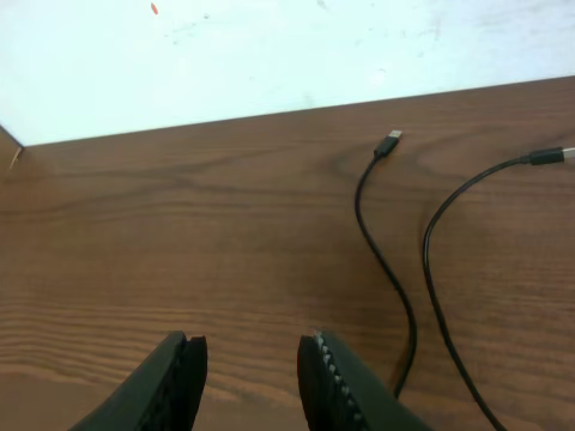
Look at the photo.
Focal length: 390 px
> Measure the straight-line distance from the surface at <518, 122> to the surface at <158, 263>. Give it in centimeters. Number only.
41
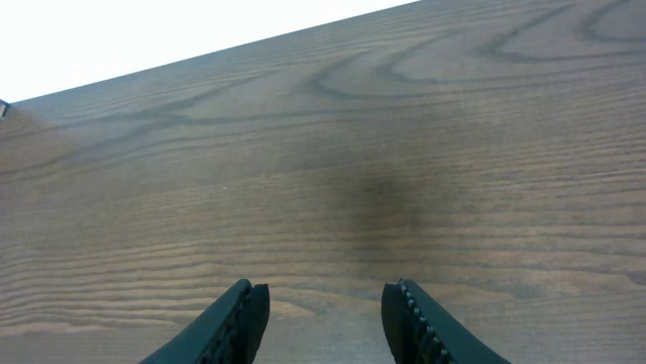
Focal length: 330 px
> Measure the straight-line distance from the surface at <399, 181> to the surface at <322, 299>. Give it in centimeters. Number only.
13
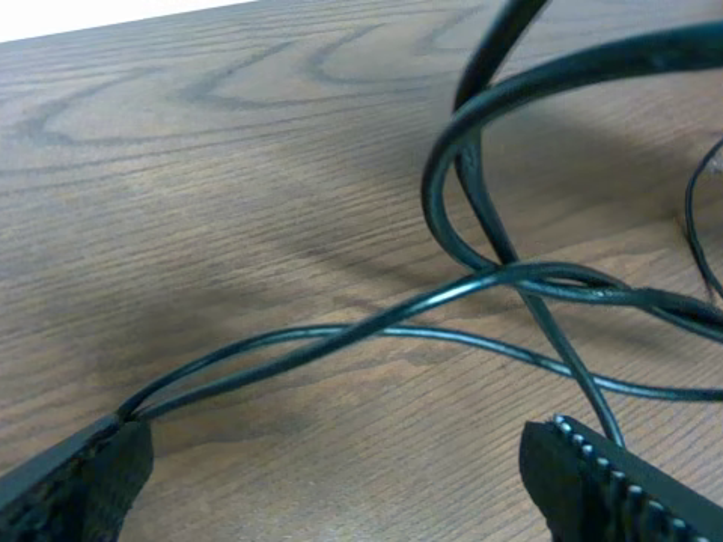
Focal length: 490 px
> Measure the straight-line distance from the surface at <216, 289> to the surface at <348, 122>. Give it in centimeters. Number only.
16
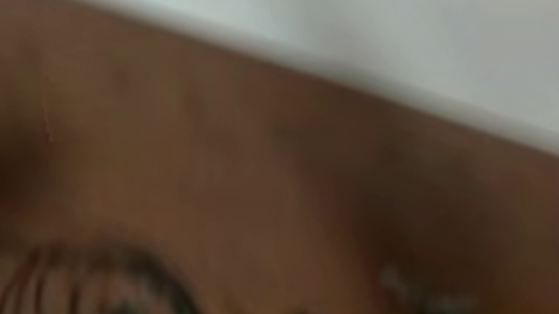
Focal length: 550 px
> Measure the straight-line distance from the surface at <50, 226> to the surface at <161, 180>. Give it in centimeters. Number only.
12
